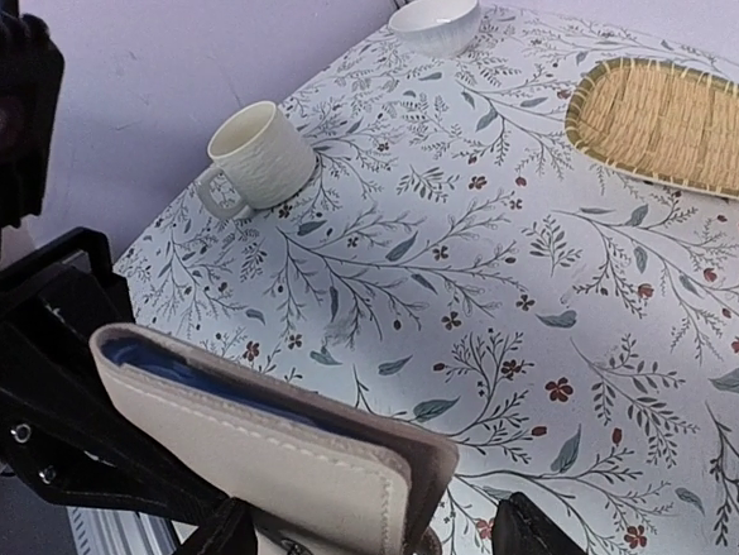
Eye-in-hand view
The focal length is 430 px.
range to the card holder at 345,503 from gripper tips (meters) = 0.029
